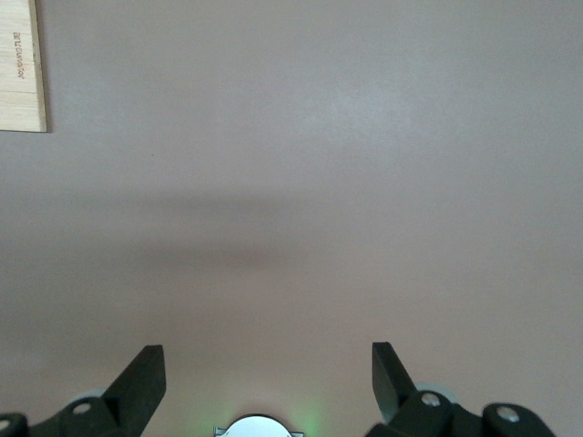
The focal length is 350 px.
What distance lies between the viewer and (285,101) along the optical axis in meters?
0.595

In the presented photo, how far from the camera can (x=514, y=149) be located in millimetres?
601

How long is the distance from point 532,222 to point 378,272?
0.945 ft

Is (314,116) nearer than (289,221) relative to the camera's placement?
Yes

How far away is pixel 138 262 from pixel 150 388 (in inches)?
22.69

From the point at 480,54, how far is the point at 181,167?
537mm

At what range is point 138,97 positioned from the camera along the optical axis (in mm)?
599

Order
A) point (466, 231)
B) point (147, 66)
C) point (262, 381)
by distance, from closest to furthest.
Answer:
1. point (147, 66)
2. point (466, 231)
3. point (262, 381)

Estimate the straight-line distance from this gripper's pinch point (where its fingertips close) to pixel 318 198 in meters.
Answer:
0.477

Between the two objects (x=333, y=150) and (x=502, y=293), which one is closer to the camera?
(x=333, y=150)

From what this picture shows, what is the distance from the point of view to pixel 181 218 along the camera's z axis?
0.641 metres

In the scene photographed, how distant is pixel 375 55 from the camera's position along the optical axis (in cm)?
57.6

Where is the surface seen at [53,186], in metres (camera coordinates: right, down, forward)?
(-0.436, -0.061, 0.633)

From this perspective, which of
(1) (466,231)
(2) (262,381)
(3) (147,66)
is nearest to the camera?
(3) (147,66)

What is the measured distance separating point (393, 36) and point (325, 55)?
0.113 meters

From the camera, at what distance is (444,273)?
650mm

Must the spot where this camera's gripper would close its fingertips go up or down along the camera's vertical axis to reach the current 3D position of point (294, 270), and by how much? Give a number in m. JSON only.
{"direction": "down", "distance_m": 0.035}

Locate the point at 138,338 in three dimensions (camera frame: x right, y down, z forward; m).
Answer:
(-0.306, 0.234, 0.692)

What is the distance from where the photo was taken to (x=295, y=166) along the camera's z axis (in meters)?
0.617

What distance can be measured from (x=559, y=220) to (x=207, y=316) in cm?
67.1

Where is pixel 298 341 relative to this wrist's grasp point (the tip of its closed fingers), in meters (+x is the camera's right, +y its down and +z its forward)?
(0.020, 0.178, 0.522)

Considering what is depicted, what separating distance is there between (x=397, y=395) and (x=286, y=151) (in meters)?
0.530

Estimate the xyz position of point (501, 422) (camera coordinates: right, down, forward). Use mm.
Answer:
(55, 54, 92)

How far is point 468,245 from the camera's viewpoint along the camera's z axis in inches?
25.12

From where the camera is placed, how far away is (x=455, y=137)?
60.0 cm

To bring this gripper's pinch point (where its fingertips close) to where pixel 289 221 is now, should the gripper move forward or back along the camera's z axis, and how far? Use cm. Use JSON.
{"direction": "forward", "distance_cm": 47.3}
